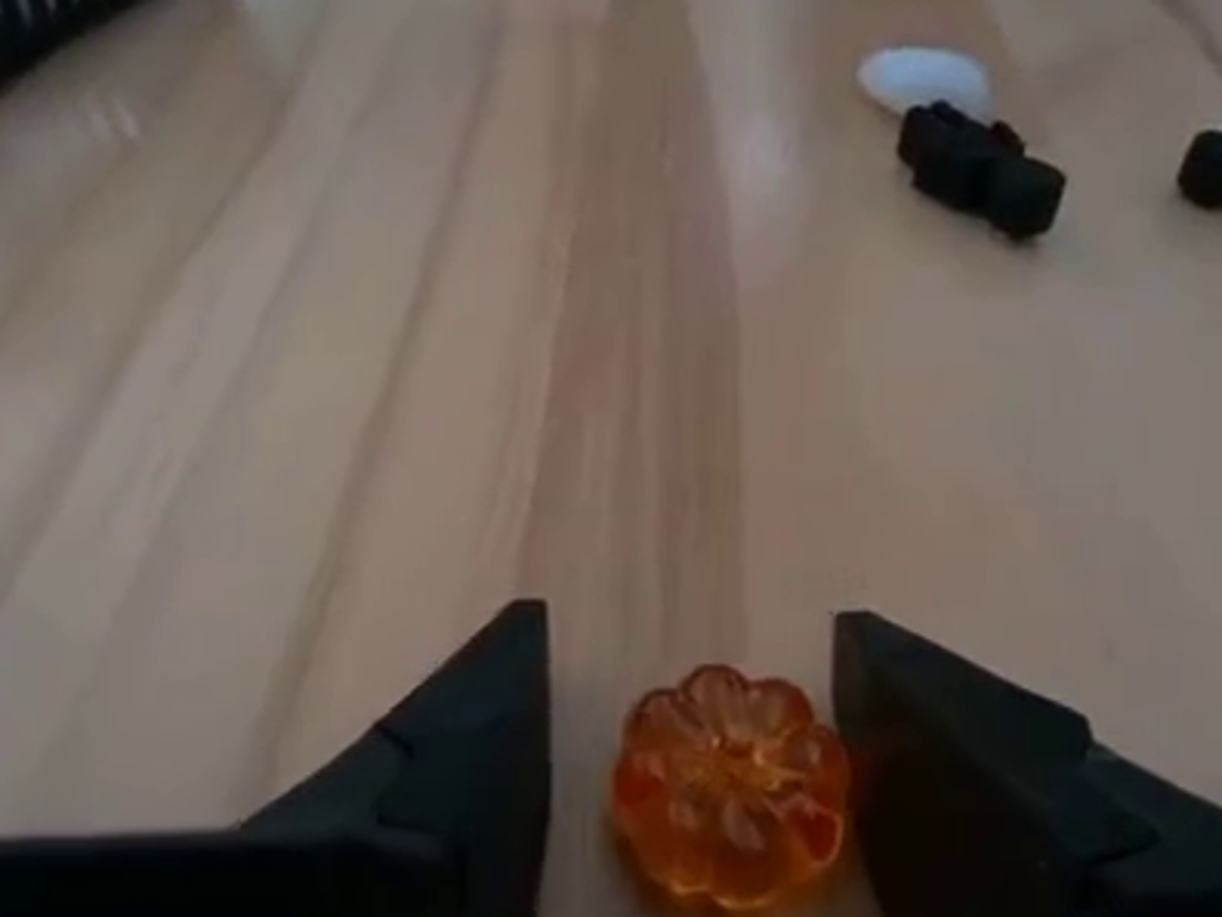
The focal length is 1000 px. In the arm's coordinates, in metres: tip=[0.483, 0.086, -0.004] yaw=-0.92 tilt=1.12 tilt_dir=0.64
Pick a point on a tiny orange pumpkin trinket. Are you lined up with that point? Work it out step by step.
Tiny orange pumpkin trinket: pixel (729, 798)
Where the gripper would land, going straight down: (734, 661)
Offset right in the picture ≈ -0.004 m
Offset up in the picture ≈ -0.021 m
Picture right, in the arm's axes = (cos(yaw), sin(yaw)) = (cos(-0.92), sin(-0.92)) = (0.606, -0.796)
Picture up, in the arm's axes = (-sin(yaw), cos(yaw)) = (0.796, 0.606)
Move = offset right · picture right + offset up · picture up = -0.004 · (0.606, -0.796) + (-0.021) · (0.796, 0.606) = (-0.019, -0.010) m
Target = tip + move = (0.483, 0.086) + (-0.019, -0.010) = (0.464, 0.076) m
Length of the move = √((-0.019)² + (-0.010)²) = 0.021 m
Lined up (within 0.02 m)? 0.021 ≥ 0.02, so no
